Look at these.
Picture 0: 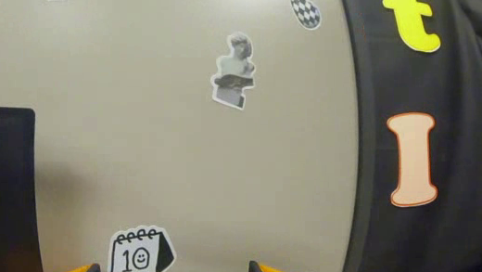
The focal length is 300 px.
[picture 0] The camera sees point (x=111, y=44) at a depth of 15.0 centimetres.
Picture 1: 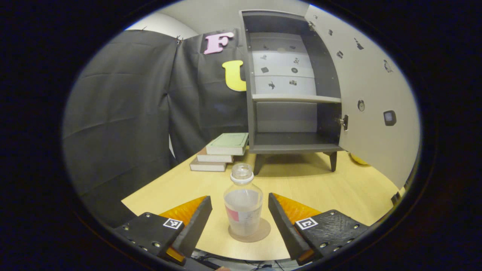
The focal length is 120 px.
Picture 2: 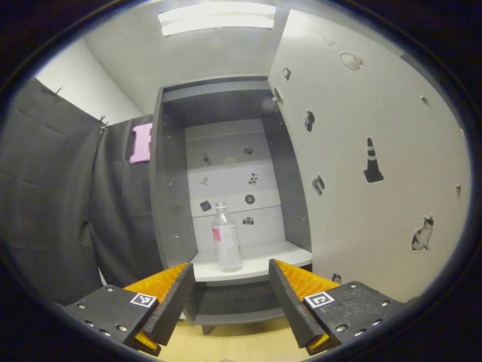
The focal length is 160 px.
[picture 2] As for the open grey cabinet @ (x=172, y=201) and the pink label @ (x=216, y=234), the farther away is the open grey cabinet.
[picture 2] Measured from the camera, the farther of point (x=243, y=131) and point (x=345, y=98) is point (x=243, y=131).
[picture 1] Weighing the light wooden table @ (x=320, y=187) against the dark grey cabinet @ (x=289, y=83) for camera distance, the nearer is the light wooden table.
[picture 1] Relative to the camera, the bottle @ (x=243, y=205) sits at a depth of 13.7 centimetres.
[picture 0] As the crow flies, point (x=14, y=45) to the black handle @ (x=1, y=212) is 9.8 centimetres.
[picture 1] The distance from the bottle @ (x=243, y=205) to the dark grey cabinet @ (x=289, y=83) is 69.2 centimetres.
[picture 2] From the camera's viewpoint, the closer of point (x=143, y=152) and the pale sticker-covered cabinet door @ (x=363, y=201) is the pale sticker-covered cabinet door @ (x=363, y=201).
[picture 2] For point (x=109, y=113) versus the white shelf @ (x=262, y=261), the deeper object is point (x=109, y=113).
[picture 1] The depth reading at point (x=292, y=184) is 37.2 centimetres.
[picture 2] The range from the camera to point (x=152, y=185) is 32.4 centimetres.
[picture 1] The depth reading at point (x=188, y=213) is 9.1 centimetres.
